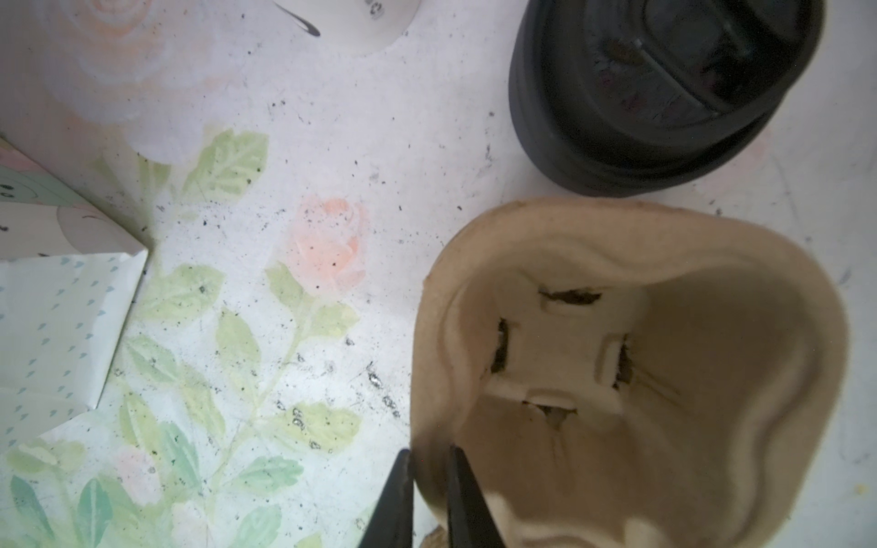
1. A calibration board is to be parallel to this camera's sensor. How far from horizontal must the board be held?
9°
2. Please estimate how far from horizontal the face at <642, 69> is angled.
5°
